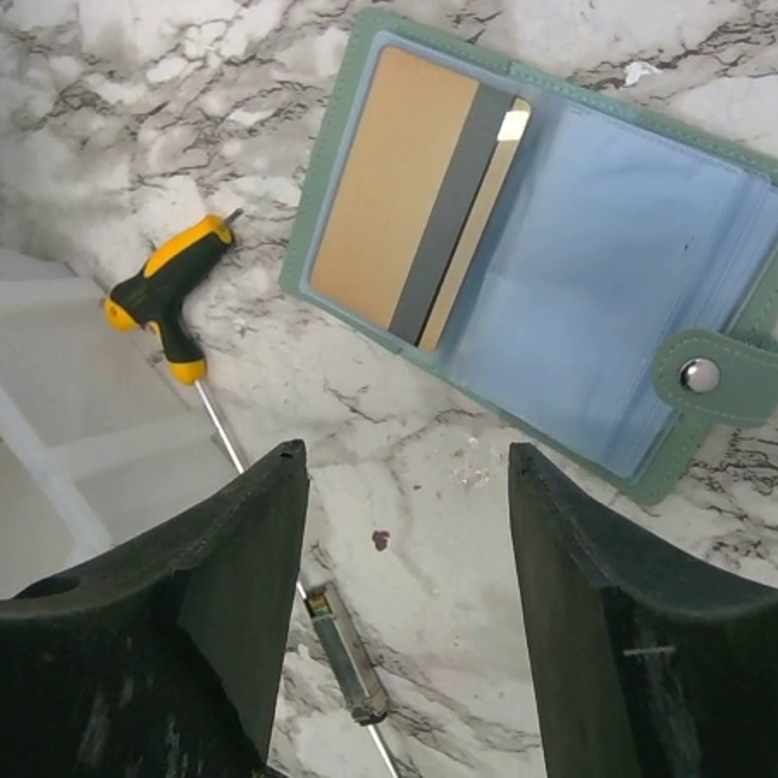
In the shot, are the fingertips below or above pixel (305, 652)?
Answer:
Above.
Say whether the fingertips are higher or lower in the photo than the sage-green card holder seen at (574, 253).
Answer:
Lower.
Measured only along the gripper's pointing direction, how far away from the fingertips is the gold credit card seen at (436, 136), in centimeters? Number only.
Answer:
11.2
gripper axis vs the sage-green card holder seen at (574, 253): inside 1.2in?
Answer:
Nope.
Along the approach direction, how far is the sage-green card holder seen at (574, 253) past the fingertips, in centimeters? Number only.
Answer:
7.4
